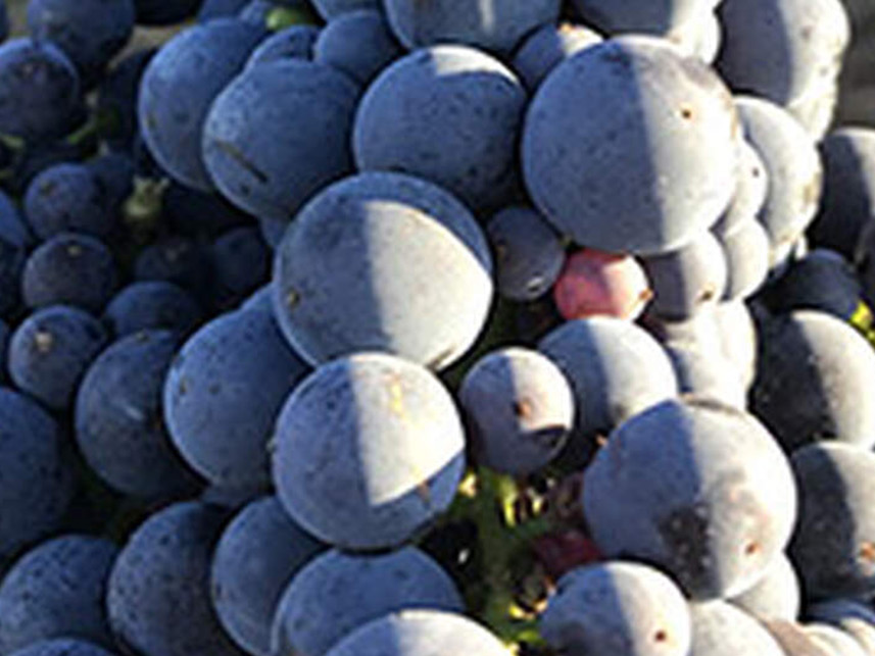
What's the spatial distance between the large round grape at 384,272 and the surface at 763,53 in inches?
1.9

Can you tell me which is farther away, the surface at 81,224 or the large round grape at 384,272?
surface at 81,224

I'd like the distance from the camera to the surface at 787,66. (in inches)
8.0

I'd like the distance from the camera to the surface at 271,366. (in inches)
7.0

